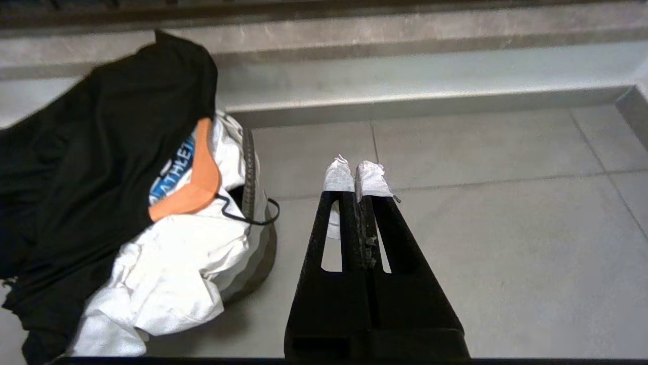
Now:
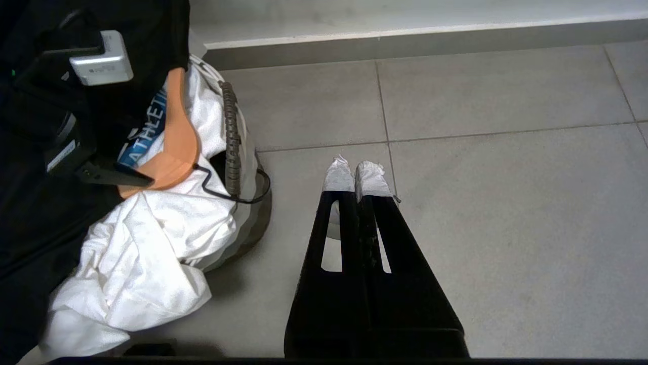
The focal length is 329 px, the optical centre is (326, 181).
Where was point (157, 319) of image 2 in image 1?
[176, 324]
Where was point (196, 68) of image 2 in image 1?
[220, 119]
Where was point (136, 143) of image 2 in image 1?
[167, 177]
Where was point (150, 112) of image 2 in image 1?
[180, 153]
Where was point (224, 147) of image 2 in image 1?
[241, 182]
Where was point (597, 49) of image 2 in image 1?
[563, 112]
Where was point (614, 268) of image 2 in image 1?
[607, 309]
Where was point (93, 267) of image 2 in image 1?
[121, 281]
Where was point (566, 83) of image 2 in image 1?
[540, 140]
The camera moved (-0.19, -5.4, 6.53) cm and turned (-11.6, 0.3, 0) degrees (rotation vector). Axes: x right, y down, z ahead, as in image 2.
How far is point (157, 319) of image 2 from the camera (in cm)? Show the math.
Same point in image 1: (176, 324)
Lens distortion: small
Corrected for the turn = (176, 324) rotated by (11.6, -0.3, 0) degrees = (183, 251)
Shift in y = 251 - 319 = -68 px
Pixels from centre = 251 - 181 = 70 px
Depth = (focal length * move down - pixels from centre * move ahead) / shift = (329 * (-5.4) - 70 * 6.53) / (-68) = (-1776.6 - 457.1) / (-68) = -2233.7 / (-68) = 32.8 cm
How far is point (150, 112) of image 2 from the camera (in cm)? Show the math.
Same point in image 1: (180, 153)
Lens distortion: small
Corrected for the turn = (180, 153) rotated by (11.6, -0.3, 0) degrees = (172, 84)
Shift in y = 84 - 112 = -28 px
Pixels from centre = 84 - 181 = -97 px
Depth = (focal length * move down - pixels from centre * move ahead) / shift = (329 * (-5.4) - (-97) * 6.53) / (-28) = (-1776.6 - (-633.41)) / (-28) = -1143.19 / (-28) = 40.8 cm
